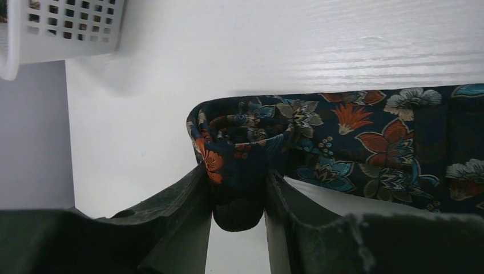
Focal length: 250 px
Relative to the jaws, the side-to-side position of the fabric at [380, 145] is 3.0in to the right.
